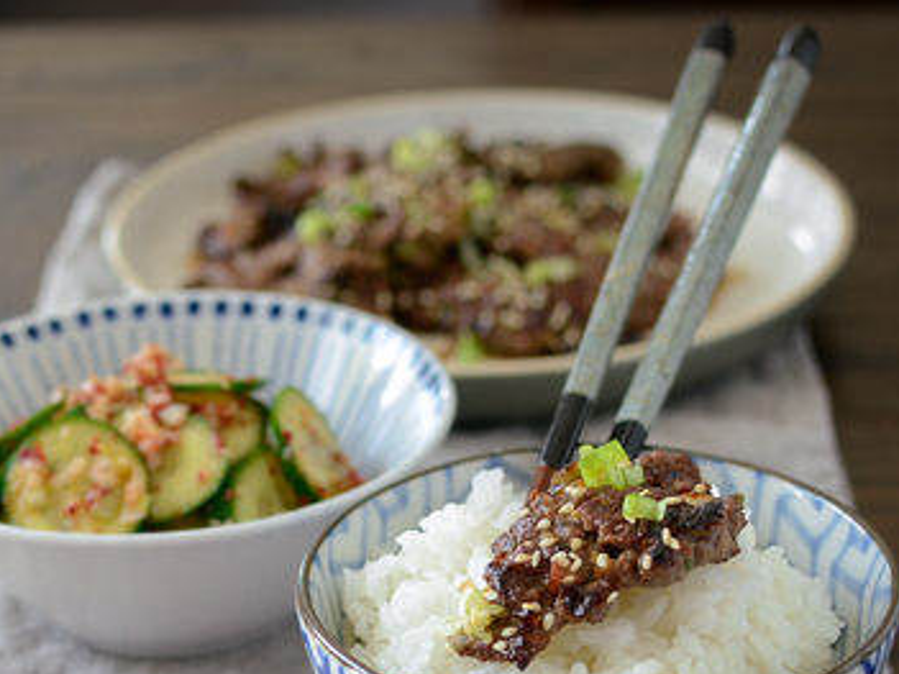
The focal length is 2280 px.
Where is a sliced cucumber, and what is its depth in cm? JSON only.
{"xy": [75, 480], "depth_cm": 51.8}
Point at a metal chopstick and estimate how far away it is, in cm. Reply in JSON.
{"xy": [639, 242], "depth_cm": 50.3}
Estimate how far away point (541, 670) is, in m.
0.432
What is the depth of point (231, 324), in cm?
59.4
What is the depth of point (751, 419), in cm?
62.0
